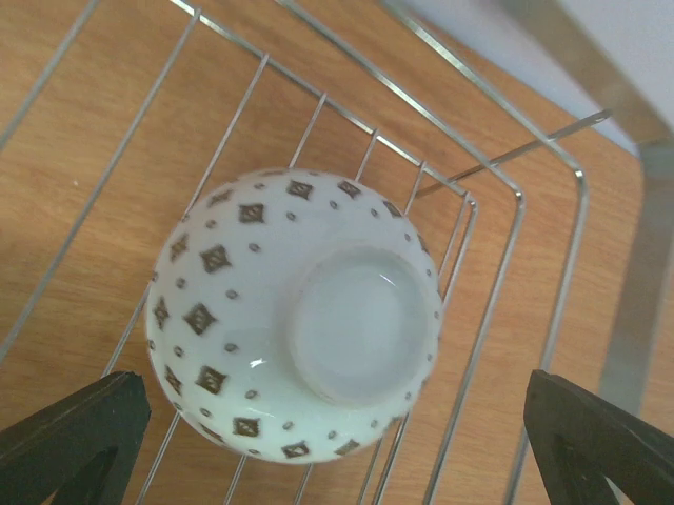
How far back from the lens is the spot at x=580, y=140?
approx. 30.4 cm
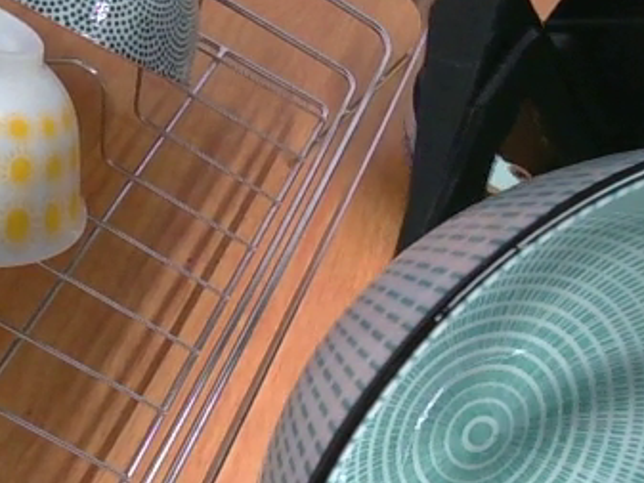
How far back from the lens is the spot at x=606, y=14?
approx. 15.5 cm
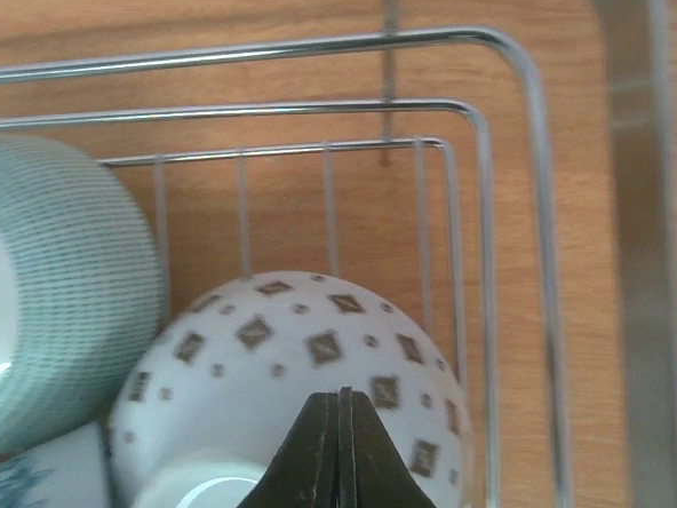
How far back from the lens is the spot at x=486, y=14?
approx. 16.8 cm
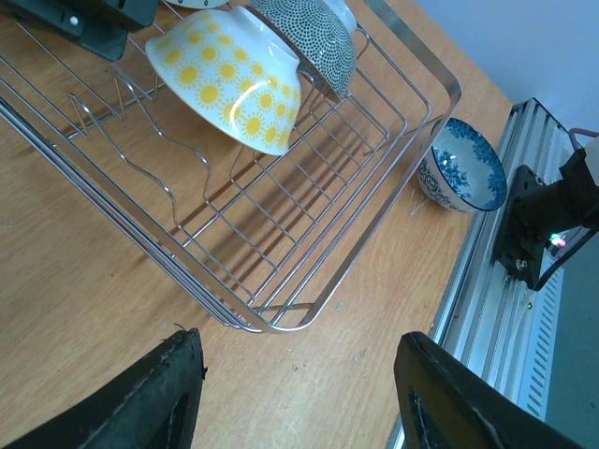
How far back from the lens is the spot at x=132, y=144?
approx. 29.5 cm
